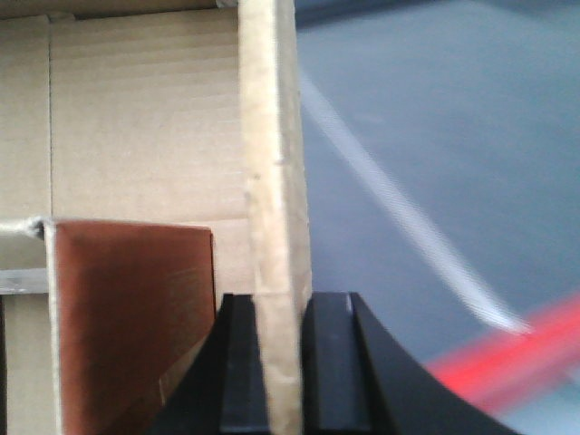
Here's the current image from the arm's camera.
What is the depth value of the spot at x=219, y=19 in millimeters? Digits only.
304
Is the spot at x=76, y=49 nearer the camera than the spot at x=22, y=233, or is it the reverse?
spot at x=22, y=233
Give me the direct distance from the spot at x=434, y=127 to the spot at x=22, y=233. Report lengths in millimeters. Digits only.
746
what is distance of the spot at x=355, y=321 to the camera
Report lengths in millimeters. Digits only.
99
